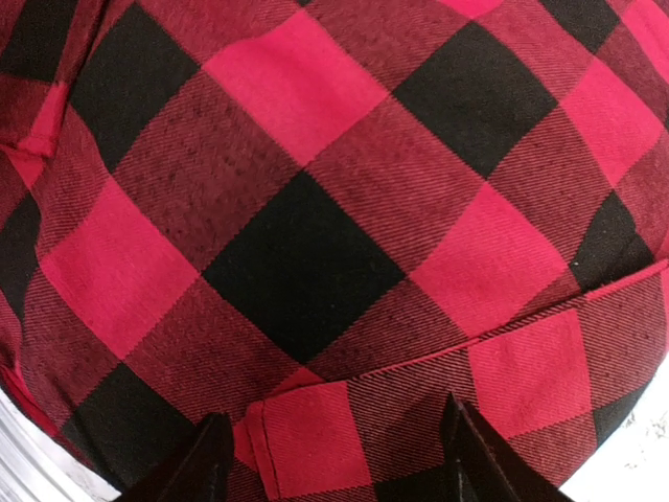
How far from the camera would you say the spot at pixel (424, 436) is?
=> 3.9 inches.
Quick one: depth of the spot at pixel (638, 249)?
=> 4.1 inches.
how far between the spot at pixel (485, 122) and the spot at pixel (351, 168)
=> 1.9 inches.
